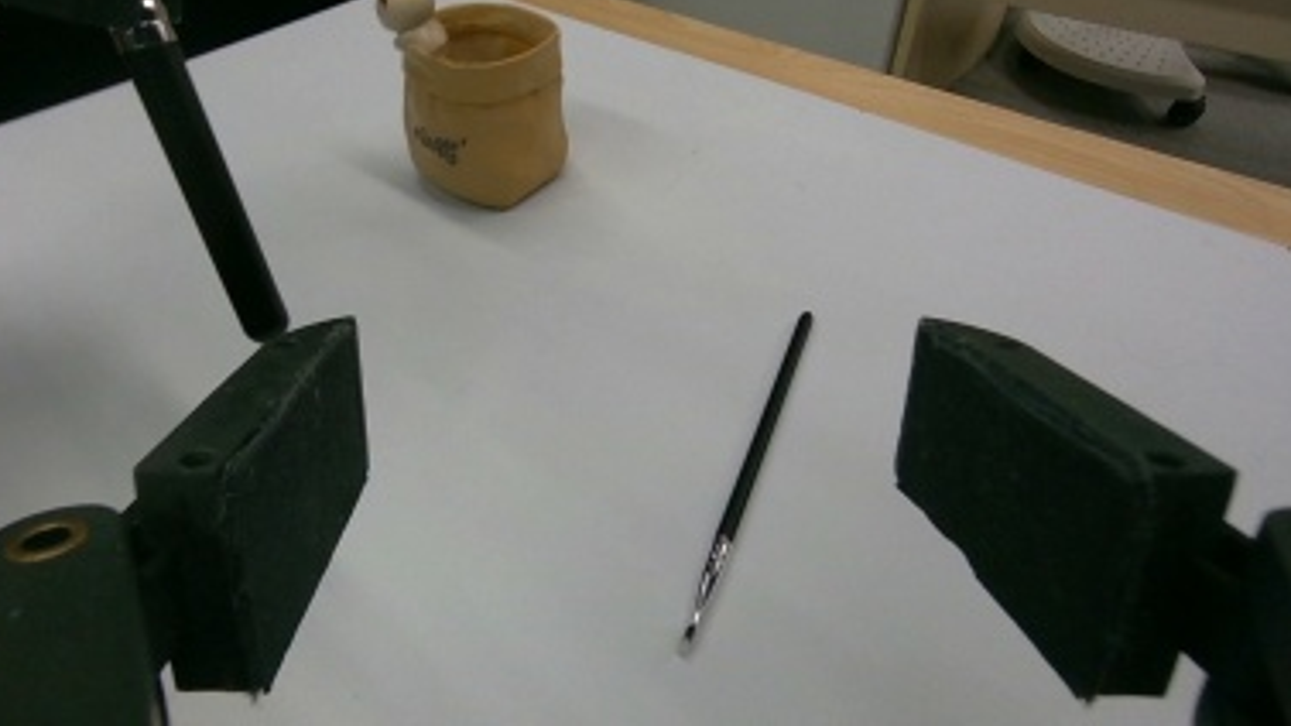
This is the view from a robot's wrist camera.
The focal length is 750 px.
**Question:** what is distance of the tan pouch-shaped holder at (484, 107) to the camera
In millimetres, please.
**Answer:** I'd estimate 337 millimetres.

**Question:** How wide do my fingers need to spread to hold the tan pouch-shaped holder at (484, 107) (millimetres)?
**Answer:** Looks like 74 millimetres.

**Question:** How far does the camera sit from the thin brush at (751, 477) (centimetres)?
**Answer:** Somewhere near 24.8 centimetres.

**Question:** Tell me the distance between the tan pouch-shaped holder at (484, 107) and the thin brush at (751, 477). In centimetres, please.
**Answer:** Roughly 19.9 centimetres in a straight line.

